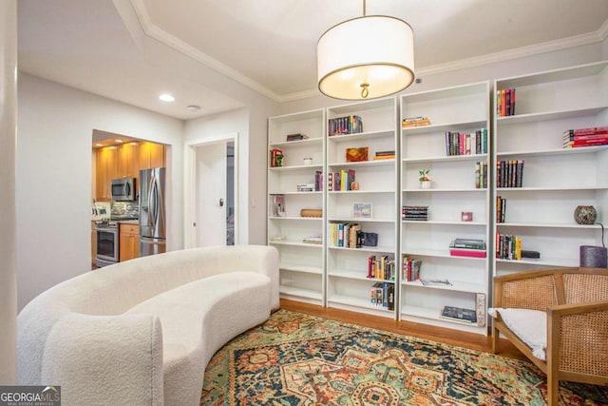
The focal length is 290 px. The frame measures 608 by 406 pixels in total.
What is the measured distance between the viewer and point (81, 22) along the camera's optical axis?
1.80 metres

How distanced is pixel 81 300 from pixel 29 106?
2107 millimetres

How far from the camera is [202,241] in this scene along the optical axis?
4352mm

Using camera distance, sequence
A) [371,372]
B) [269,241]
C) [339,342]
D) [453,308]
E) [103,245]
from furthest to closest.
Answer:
[103,245] → [269,241] → [453,308] → [339,342] → [371,372]

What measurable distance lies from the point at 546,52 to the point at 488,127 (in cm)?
90

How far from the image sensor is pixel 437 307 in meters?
3.09

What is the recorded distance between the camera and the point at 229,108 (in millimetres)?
3596

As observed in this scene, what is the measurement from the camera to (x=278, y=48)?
2738mm

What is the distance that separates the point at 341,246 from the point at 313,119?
1695mm

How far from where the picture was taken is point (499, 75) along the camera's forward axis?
2850 mm

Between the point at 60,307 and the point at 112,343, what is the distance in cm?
45

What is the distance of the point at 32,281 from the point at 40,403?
198 centimetres

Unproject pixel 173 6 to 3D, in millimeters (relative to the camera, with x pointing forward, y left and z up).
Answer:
(2127, 963, 1450)

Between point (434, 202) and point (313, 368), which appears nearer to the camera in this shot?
point (313, 368)

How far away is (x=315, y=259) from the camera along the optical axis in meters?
3.77

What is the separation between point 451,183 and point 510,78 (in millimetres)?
1055

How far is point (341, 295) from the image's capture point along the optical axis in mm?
3551

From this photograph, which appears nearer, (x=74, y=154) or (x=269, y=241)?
(x=74, y=154)

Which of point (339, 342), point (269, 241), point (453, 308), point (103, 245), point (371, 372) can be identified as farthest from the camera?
point (103, 245)

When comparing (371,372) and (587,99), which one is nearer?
(371,372)

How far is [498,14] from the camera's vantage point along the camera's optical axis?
2236 mm

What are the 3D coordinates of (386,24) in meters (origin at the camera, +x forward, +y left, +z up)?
(1.49, -0.42, 0.92)

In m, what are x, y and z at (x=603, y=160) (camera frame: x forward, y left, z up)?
(2.36, -2.45, 0.35)
